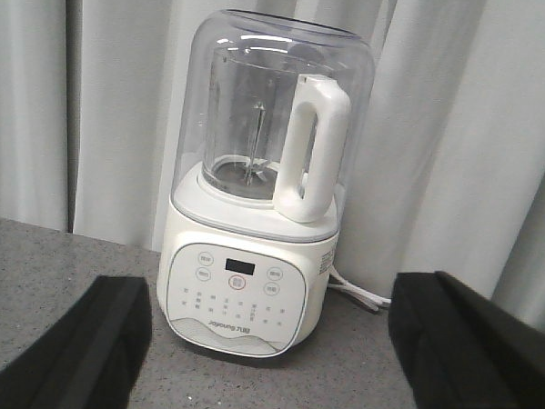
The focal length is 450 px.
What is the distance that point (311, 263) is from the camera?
47.4 centimetres

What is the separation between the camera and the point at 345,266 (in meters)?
0.677

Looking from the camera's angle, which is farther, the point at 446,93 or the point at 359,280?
the point at 359,280

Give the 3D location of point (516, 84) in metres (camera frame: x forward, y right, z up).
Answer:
(0.555, 0.301, 0.149)

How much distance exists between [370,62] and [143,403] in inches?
16.11

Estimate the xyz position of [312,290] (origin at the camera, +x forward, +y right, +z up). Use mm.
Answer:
(489, 43, -92)

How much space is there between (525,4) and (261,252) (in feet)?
1.404

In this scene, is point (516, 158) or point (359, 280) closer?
point (516, 158)

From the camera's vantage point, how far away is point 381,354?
57.9 centimetres

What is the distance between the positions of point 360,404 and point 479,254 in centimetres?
27.9

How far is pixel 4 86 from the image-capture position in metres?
0.645

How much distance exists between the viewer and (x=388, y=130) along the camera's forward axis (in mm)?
588

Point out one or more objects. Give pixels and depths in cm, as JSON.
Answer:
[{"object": "blender", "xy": [256, 210], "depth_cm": 48.7}]

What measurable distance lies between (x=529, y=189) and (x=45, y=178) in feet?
2.201

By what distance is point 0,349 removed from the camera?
0.489 meters

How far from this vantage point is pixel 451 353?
0.269 feet

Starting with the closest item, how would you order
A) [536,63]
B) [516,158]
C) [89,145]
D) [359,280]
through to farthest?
[536,63], [516,158], [89,145], [359,280]

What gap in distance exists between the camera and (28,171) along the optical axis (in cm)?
67.2
